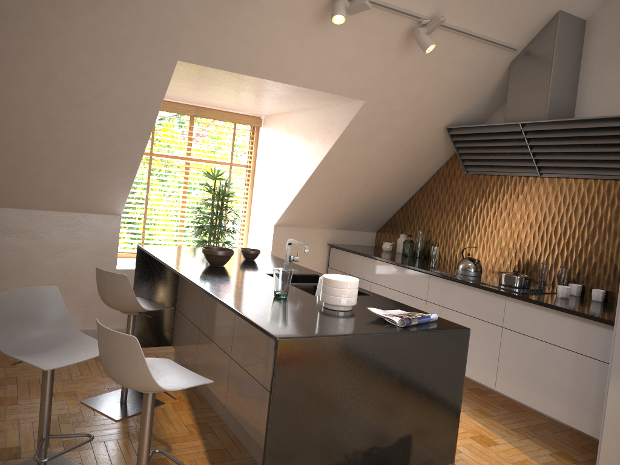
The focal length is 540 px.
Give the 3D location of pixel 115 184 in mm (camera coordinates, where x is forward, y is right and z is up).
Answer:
(4226, -1533, 200)

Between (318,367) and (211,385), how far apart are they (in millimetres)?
1635

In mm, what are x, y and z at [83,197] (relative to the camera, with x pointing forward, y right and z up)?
(4272, -1801, 96)

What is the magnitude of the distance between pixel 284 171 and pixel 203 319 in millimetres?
1950

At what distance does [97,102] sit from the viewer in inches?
138

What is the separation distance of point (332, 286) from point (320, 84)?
182 centimetres

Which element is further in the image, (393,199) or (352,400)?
(393,199)

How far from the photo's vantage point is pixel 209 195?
566 cm

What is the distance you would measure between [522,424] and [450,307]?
3.03 ft

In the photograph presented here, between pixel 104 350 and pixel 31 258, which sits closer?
pixel 104 350

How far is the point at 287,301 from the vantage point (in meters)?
2.64

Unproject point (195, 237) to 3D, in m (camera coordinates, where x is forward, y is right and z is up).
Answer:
(5.04, -1.07, -0.26)

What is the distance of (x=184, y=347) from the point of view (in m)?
4.00

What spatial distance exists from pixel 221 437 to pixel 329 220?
276cm

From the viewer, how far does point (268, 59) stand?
3540mm

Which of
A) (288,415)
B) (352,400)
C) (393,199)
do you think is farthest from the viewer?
(393,199)

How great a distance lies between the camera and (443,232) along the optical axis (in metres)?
5.03

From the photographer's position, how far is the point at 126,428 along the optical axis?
3.08 metres

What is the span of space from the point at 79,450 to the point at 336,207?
3.18m

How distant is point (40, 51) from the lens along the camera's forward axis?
310cm

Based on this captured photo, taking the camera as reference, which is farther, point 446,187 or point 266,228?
point 266,228

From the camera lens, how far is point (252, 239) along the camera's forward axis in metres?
5.74

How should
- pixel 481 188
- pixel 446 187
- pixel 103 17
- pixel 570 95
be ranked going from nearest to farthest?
pixel 103 17, pixel 570 95, pixel 481 188, pixel 446 187
